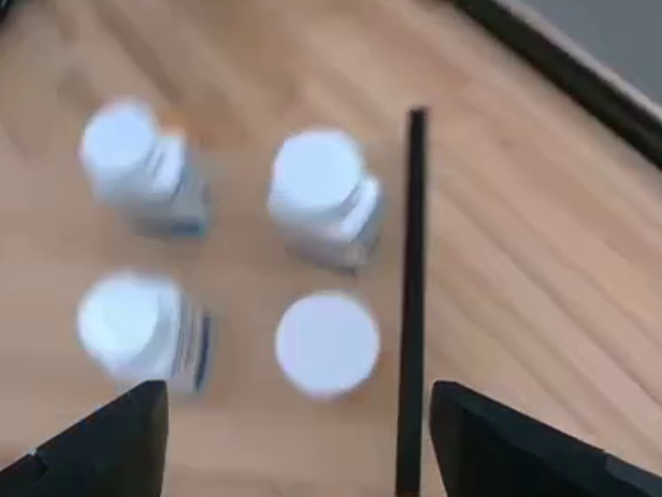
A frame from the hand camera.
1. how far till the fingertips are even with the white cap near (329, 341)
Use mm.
~133 mm
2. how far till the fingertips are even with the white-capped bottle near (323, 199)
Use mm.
~154 mm
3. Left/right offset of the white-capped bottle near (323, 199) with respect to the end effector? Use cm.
right by 2 cm
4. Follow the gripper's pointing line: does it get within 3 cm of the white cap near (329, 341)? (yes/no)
no
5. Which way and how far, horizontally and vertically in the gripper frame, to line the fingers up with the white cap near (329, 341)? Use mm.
right by 23 mm and down by 48 mm
